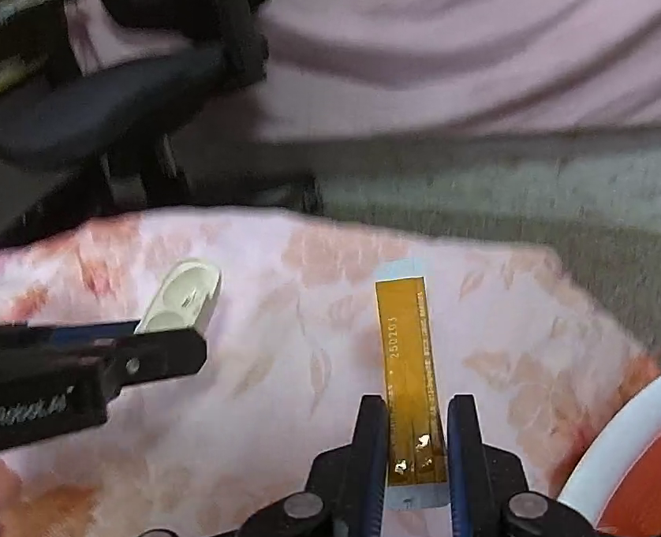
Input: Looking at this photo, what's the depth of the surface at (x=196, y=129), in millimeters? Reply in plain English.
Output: The distance between the lens and the surface at (x=196, y=129) is 1129 millimeters.
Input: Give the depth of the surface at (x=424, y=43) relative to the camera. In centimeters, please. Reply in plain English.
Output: In camera coordinates, the surface at (x=424, y=43) has a depth of 81.3 centimeters.
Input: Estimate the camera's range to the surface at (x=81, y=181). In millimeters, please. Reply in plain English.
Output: Along the camera's viewing axis, the surface at (x=81, y=181) is 1418 millimeters out.
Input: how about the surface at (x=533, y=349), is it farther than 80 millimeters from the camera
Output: Yes.
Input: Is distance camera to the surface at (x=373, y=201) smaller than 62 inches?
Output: Yes.
